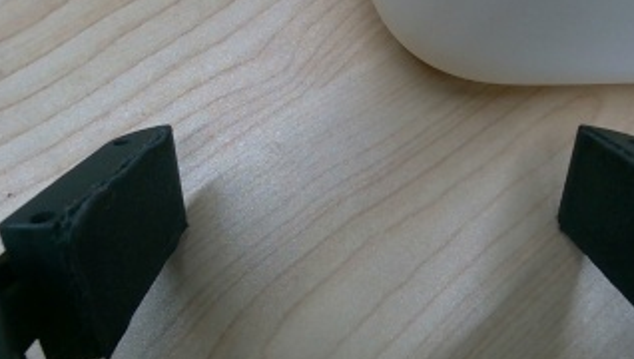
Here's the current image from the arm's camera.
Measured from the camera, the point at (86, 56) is 4.8 inches away.
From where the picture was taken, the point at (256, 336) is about 4.0 inches away.
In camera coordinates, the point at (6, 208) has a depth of 4.3 inches.
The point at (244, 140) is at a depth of 4.5 inches.
